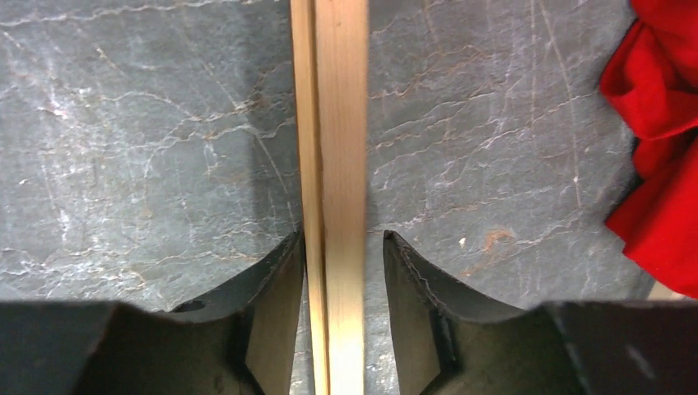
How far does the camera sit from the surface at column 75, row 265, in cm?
about 13 cm

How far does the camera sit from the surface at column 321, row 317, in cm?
about 16 cm

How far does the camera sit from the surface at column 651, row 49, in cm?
about 16 cm

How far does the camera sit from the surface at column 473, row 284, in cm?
about 20 cm

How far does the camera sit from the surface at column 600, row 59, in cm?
about 17 cm

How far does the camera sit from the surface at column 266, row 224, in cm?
about 15 cm

